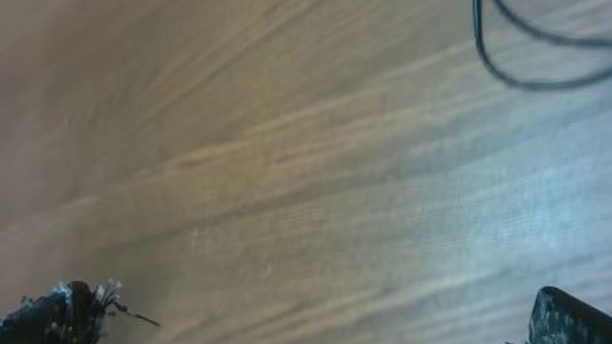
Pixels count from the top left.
<question>Depth check: which is nearer the camera, the spot at pixel 482,289 or the spot at pixel 137,259?</question>
<answer>spot at pixel 482,289</answer>
<question>How much distance separates the camera from the spot at pixel 395,72 (cm)? Number only.</question>
<answer>34.4</answer>
<question>Are the camera and the spot at pixel 573,115 separated by more than 35 centimeters?</question>
<answer>no</answer>
<question>Please tell me the depth of the spot at pixel 56,68 as seen from the camera. Give it in cm. Number only.</question>
<answer>65.9</answer>
<question>Is the gap between the camera and the spot at pixel 194,190 smaller than 60 centimeters?</question>
<answer>yes</answer>
<question>If I'm looking through this camera, how far away is the spot at pixel 326,155 (cm)? Number only.</question>
<answer>36.8</answer>
<question>Any idea how far the spot at pixel 482,289 is from the spot at pixel 194,190 (cm)? Number only.</question>
<answer>28.8</answer>
